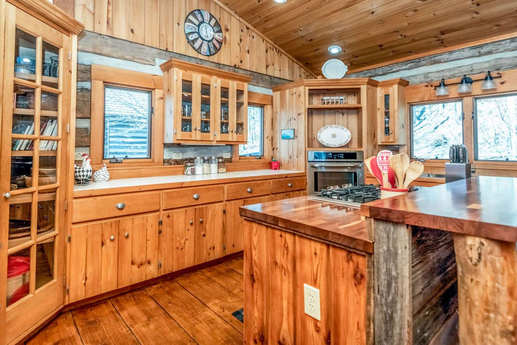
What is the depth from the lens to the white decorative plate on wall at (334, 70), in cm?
420.7
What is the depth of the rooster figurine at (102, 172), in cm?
259.6
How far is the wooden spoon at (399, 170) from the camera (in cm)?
129.3
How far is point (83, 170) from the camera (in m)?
2.412
